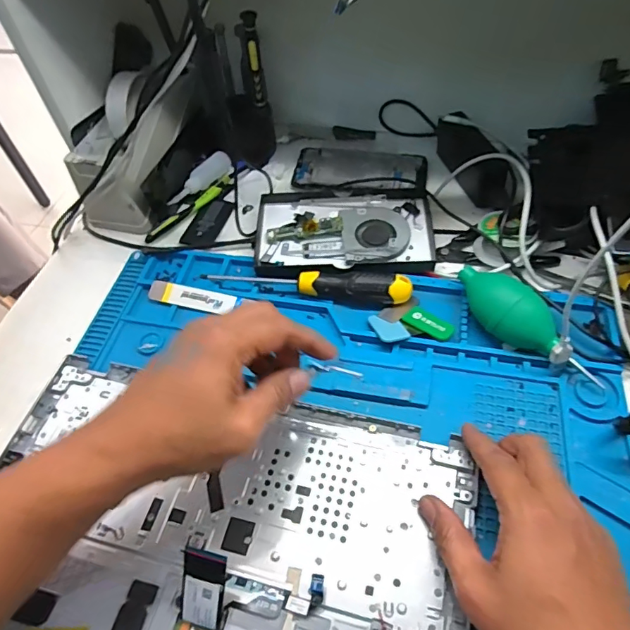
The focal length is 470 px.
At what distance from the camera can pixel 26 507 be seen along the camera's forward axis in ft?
0.801

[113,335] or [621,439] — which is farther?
[113,335]

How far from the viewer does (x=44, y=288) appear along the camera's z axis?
0.498 meters

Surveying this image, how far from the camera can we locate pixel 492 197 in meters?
0.506

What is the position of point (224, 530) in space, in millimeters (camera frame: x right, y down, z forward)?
(-65, 156, 342)

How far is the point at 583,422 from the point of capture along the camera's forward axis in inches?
14.80

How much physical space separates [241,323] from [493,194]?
0.341 metres

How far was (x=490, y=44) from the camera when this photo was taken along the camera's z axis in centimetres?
77.3

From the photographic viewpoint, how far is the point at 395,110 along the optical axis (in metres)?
0.604

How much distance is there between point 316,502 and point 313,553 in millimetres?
34

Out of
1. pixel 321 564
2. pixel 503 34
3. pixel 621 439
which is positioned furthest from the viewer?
pixel 503 34

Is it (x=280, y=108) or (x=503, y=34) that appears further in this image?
(x=503, y=34)

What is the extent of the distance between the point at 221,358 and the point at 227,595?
0.540ft

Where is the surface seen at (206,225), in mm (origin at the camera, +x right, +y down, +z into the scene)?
(-121, -100, 531)

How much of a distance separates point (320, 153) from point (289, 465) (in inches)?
15.43

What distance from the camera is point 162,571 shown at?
32.8cm

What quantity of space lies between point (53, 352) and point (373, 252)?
322mm

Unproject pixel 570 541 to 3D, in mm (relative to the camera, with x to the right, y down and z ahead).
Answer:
(141, 125, 260)

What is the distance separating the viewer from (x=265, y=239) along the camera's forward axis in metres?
0.497

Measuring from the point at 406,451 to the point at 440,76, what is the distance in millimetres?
664

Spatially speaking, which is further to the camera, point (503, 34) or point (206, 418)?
point (503, 34)

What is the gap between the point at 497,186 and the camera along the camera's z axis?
0.499 m

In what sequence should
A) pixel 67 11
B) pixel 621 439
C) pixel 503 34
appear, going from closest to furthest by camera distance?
pixel 621 439, pixel 67 11, pixel 503 34
